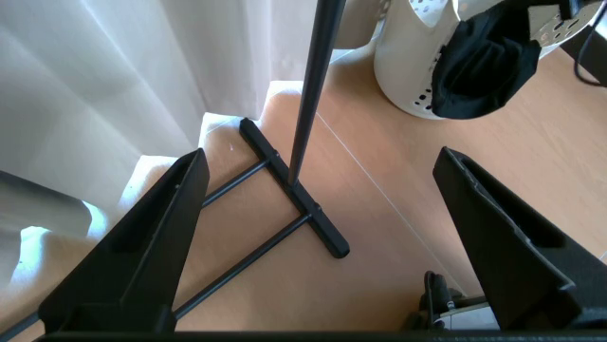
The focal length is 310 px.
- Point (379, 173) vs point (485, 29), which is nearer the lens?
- Point (485, 29).
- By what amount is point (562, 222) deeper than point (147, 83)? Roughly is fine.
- 33 cm.
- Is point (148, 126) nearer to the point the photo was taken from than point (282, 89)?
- Yes.
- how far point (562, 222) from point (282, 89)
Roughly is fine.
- 81 cm.
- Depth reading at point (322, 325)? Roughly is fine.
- 66 cm.
